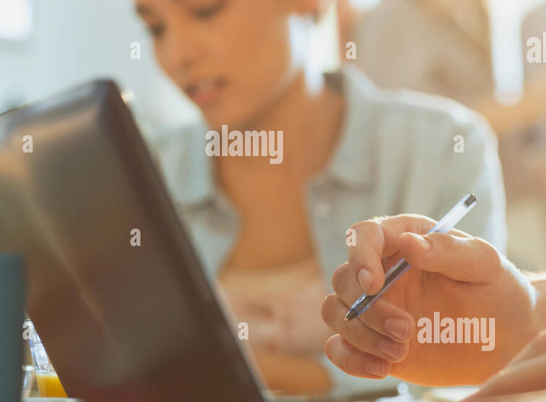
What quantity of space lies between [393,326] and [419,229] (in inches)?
2.8

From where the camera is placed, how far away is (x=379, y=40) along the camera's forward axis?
118 inches

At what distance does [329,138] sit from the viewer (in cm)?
149

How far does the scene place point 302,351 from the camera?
1.11 meters

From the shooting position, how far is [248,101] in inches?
55.8

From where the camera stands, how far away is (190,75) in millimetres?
1366

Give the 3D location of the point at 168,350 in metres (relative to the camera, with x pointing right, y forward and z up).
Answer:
(-0.04, 0.36, -0.06)

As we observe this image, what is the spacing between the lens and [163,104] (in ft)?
11.0

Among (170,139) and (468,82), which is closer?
(170,139)

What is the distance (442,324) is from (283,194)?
34.8 inches

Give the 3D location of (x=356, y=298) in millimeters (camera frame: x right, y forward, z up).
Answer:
(51, 537, -60)

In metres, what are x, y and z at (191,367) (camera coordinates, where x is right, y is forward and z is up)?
(-0.03, 0.35, -0.07)

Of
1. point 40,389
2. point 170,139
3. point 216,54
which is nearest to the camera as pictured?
point 40,389

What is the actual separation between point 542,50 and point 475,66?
405 millimetres

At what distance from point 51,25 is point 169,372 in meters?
2.52

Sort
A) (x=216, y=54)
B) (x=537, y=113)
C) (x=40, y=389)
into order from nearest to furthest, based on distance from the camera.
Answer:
(x=40, y=389) < (x=216, y=54) < (x=537, y=113)

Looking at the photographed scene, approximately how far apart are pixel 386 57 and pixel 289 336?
6.58ft

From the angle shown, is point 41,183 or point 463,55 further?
point 463,55

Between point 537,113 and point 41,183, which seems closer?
point 41,183

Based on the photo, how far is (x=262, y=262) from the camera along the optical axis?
142 cm

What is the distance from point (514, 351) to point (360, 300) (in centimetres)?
19

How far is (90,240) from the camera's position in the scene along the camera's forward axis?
0.37 metres

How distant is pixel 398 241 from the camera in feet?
1.71
